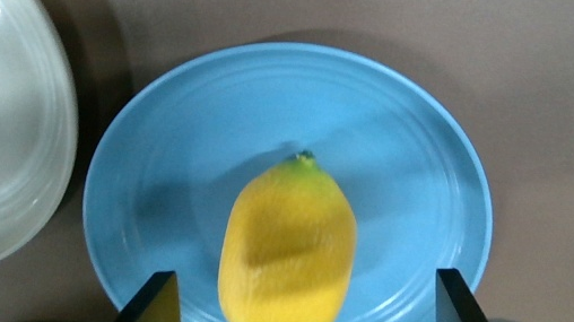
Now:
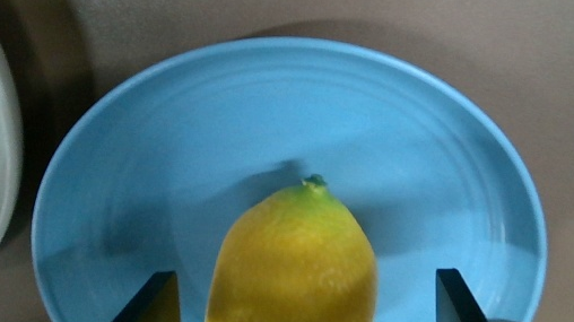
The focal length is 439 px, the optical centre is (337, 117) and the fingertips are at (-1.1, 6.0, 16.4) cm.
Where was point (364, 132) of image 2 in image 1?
[346, 119]
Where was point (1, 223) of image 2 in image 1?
[59, 191]
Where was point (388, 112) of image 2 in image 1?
[365, 102]
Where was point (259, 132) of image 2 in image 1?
[263, 119]
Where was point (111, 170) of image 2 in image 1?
[145, 149]
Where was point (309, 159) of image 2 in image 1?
[303, 141]
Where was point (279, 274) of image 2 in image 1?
[277, 223]
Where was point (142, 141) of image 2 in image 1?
[169, 128]
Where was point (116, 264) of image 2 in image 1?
[147, 228]
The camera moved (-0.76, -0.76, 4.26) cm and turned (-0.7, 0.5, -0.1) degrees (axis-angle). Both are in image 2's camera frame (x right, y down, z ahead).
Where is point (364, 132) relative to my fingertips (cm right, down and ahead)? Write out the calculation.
In image 1: (346, 119)
Lens distortion: small
Corrected for the turn = (346, 119) rotated by (0.7, -0.5, 0.1) degrees = (342, 114)
Shift in x = 342 - 364 = -22 px
Pixels from centre = 342 - 337 = 5 px
Depth = (focal length * move right - pixels from centre * move ahead) / shift = (439 * (-0.76) - 5 * 4.26) / (-22) = (-333.64 - 21.3) / (-22) = -354.94 / (-22) = 16.1 cm
Right of the camera = (x - centre x) * depth / focal length = (364 - 337) * 16.1 / 439 = 1.0 cm
Down from the camera = (y - centre y) * depth / focal length = (132 - 117) * 16.1 / 439 = 0.6 cm
Offset = (right, down, depth) - fingertips = (1.0, 0.6, 16.1) - (-1.1, 6.0, 16.4) = (2.1, -5.4, -0.3) cm
If I closed now, would that point be between the fingertips? no
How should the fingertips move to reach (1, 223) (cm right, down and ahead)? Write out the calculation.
In image 1: (59, 191)
Lens distortion: small
Corrected for the turn = (59, 191) rotated by (0.7, -0.5, 0.1) degrees = (54, 185)
Shift in x = 54 - 1 = 53 px
Pixels from centre = 54 - 337 = -283 px
Depth = (focal length * move right - pixels from centre * move ahead) / shift = (439 * (-0.76) - (-283) * 4.26) / 53 = (-333.64 - (-1205.58)) / 53 = 871.94 / 53 = 16.5 cm
Right of the camera: about -12.8 cm
Down from the camera: about 4.0 cm
Offset = (right, down, depth) - fingertips = (-12.8, 4.0, 16.5) - (-1.1, 6.0, 16.4) = (-11.7, -2.0, 0.1) cm
If I closed now, would that point be between the fingertips? no
